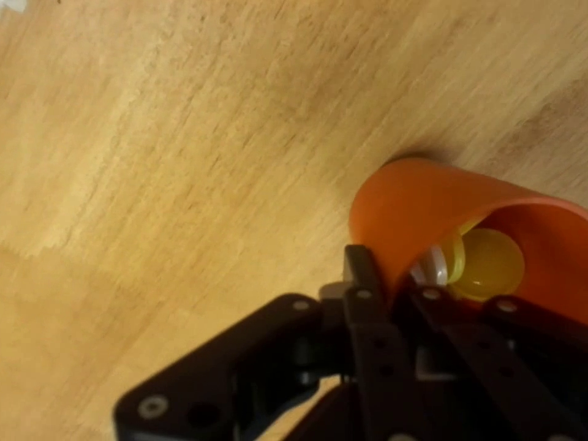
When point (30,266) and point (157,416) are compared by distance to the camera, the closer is point (157,416).
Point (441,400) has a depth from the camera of 9.0 cm.
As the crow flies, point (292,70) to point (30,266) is 19.5 cm.
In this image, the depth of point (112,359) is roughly 30.6 cm.
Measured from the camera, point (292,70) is 20.0 cm away.
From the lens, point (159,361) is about 30.4 cm away.
